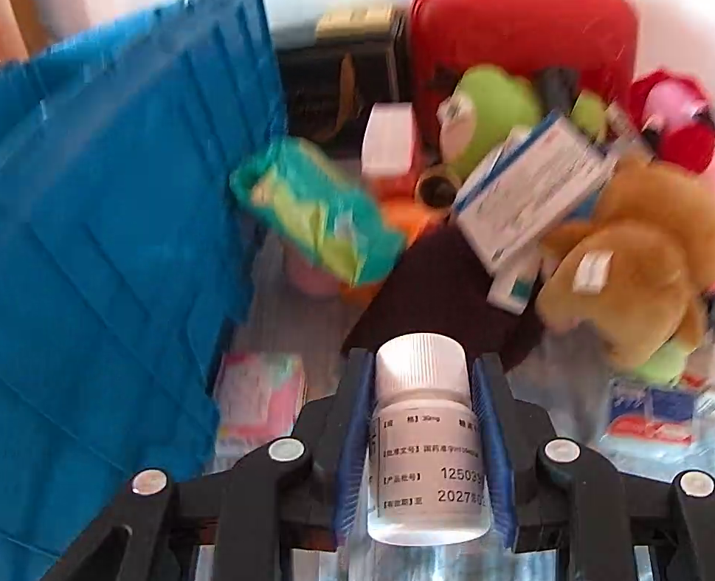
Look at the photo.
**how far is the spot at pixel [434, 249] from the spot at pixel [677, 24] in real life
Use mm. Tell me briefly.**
Straight-line distance, the spot at pixel [677, 24] to the spot at pixel [434, 249]: 655 millimetres.

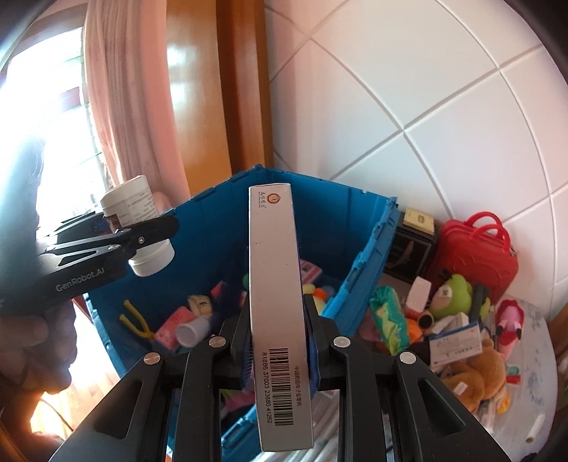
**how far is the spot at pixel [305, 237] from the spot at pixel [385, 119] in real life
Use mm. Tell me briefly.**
Straight-line distance, the spot at pixel [385, 119] to the spot at pixel [305, 237]: 430 millimetres.

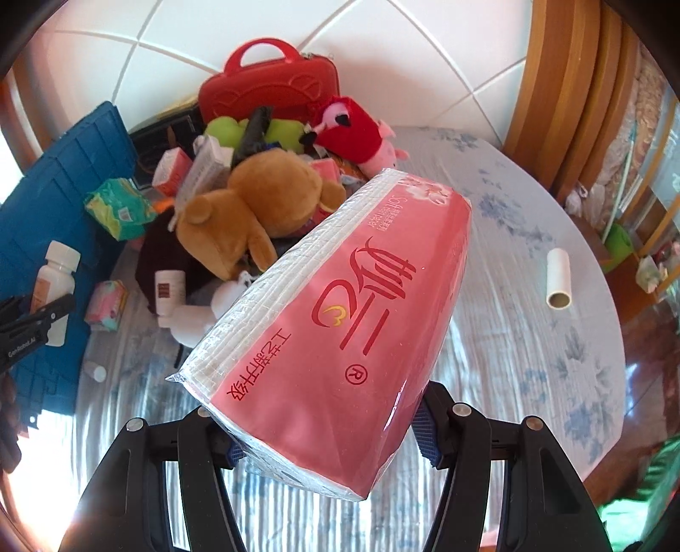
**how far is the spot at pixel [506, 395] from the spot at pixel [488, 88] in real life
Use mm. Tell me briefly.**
Straight-line distance, the spot at pixel [488, 88] to the spot at pixel [506, 395]: 786 millimetres.

